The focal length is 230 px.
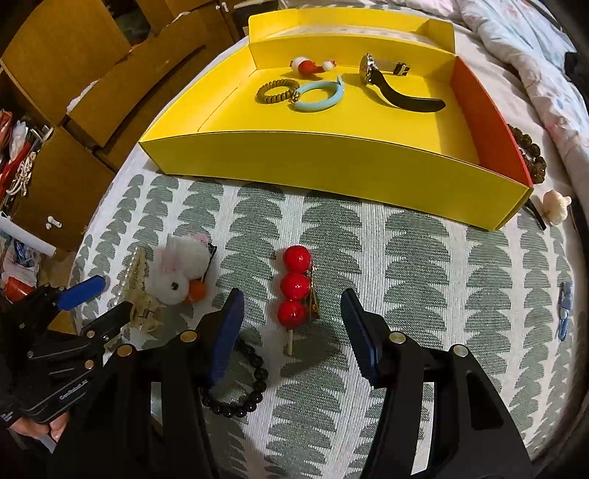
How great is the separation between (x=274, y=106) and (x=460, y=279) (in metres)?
0.250

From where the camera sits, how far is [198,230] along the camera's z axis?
0.198 meters

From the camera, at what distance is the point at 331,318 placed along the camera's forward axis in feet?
0.467

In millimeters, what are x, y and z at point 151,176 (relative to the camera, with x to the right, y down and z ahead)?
(-170, -73, 235)

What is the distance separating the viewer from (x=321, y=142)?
124 mm

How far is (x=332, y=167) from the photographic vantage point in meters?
0.140

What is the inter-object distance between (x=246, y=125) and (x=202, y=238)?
139 millimetres

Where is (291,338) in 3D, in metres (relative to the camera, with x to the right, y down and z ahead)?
(0.000, 0.068, 0.142)

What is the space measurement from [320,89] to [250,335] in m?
0.268

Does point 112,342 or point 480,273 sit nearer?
point 480,273

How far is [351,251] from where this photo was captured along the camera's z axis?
0.154 m

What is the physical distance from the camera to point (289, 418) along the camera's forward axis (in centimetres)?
12.0

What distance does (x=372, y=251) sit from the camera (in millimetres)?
148

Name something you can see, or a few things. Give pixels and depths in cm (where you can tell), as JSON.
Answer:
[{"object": "Santa hat clip", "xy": [311, 66], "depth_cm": 23.9}, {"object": "red three-ball hair clip", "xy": [296, 285], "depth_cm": 14.0}, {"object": "brown coil tie", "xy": [276, 90]}, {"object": "small blue clip", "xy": [565, 309]}, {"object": "white flower clip", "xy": [555, 206]}, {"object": "watch", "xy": [395, 97], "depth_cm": 18.2}]

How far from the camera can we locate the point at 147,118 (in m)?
0.756

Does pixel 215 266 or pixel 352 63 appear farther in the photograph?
pixel 352 63

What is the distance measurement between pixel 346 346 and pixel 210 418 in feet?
0.399

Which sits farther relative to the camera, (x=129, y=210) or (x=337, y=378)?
(x=129, y=210)
